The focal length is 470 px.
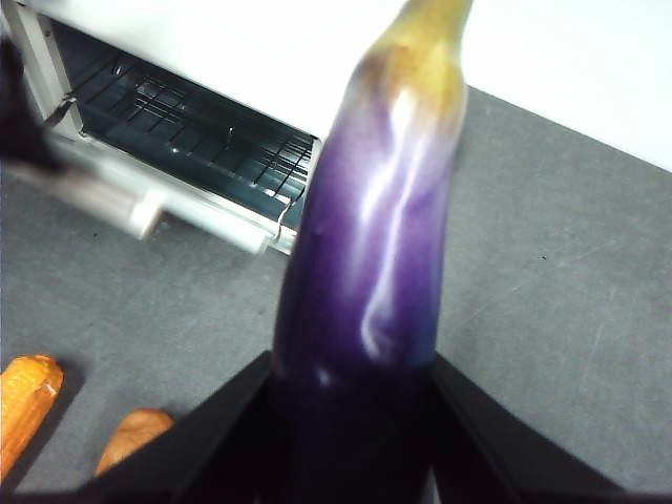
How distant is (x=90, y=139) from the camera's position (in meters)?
0.492

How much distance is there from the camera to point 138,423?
14.32 inches

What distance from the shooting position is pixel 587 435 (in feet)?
1.596

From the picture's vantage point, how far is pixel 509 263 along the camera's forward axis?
1.943 ft

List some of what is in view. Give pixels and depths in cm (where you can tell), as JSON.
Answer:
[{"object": "wire rack", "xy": [189, 126]}, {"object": "glossy purple eggplant", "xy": [372, 273], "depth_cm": 8.1}]

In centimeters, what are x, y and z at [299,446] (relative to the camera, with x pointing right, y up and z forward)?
(-0.8, -3.4, 8.3)

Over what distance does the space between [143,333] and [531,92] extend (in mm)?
652

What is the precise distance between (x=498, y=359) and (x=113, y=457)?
1.236 feet

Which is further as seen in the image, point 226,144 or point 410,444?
point 226,144

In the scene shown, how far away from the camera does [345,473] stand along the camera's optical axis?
82 mm

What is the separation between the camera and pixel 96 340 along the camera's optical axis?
17.20 inches

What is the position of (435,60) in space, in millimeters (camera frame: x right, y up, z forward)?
(16, 33, 84)

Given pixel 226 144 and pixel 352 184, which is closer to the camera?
pixel 352 184

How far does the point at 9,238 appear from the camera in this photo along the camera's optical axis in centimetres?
47.2

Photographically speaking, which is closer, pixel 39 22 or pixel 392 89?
pixel 392 89

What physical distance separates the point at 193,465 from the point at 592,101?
2.622 feet

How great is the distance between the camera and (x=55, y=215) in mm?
497

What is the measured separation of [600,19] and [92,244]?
683 mm
